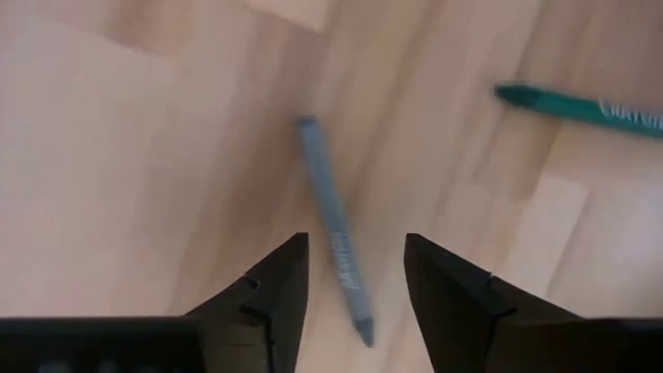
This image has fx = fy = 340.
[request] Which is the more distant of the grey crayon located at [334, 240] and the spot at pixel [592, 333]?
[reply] The grey crayon located at [334, 240].
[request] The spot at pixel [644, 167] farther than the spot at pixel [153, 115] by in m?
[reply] 0.022 m.
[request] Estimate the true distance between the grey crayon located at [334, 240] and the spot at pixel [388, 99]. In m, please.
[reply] 0.054 m.
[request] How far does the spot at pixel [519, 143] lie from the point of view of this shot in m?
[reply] 0.127 m.
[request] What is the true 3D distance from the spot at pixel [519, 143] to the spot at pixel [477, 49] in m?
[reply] 0.039 m.
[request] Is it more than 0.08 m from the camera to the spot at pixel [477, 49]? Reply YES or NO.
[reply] YES.
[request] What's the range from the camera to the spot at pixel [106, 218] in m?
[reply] 0.114 m.
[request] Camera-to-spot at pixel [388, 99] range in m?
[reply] 0.119 m.
